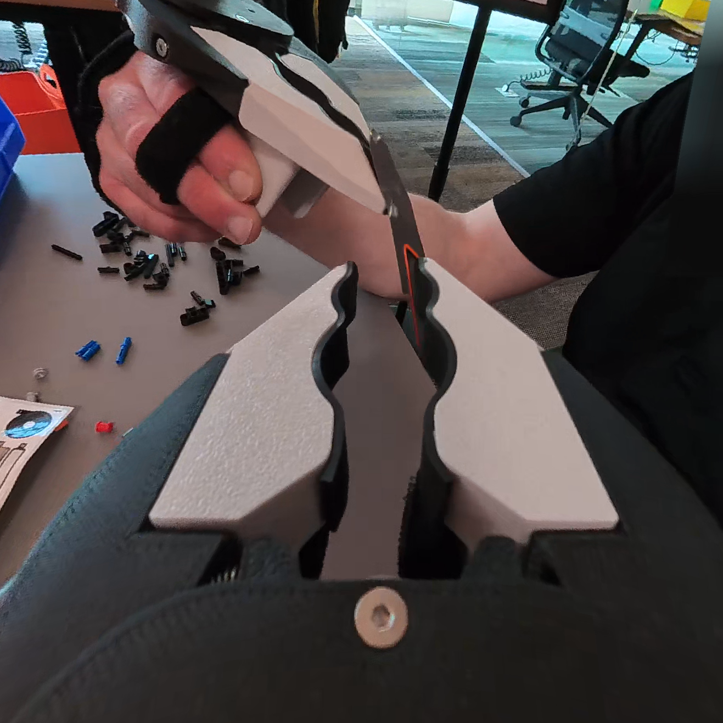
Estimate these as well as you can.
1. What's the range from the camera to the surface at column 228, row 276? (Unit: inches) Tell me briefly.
Approximately 16.1 in.
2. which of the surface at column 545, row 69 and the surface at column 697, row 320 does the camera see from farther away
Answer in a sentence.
I think the surface at column 545, row 69.
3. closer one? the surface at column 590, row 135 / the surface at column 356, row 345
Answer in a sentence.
The closer one is the surface at column 356, row 345.
